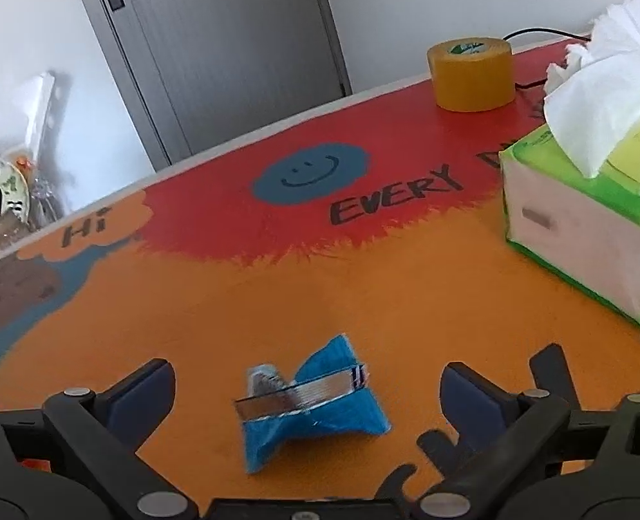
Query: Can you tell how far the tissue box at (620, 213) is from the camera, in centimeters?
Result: Estimated at 16.4 cm.
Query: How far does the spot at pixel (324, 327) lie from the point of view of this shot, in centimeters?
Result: Looks like 24.0 cm.
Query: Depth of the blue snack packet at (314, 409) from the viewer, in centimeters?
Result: I'd say 17.2 cm.
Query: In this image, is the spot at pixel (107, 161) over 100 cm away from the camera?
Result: yes
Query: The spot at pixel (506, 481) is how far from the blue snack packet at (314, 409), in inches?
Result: The distance is about 4.6 in.
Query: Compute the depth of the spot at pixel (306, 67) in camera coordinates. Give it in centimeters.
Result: Depth: 180.3 cm.
